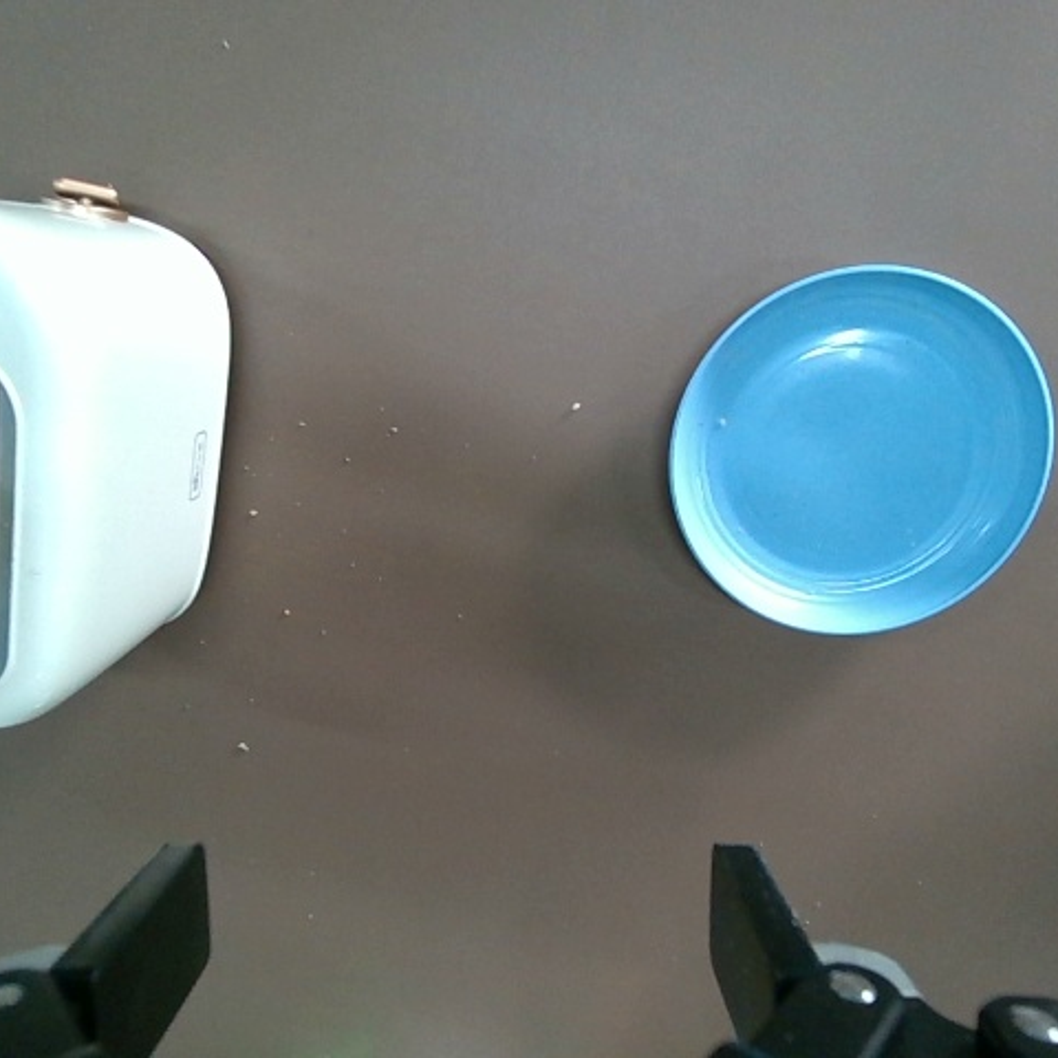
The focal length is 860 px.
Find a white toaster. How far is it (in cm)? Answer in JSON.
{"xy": [47, 336], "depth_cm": 32.1}
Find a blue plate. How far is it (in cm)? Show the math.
Location: (865, 435)
Edges: (686, 538), (1037, 362)
Apparent span = sqrt((1037 - 686)^2 + (538 - 362)^2) = 393 px
True span ≈ 19.7 cm
Depth = focal length * true span / apparent span = 860 * 19.7 / 393 = 43.1 cm
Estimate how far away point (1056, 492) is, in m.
0.47
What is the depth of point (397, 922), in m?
0.58
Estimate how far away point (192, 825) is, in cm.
57.2
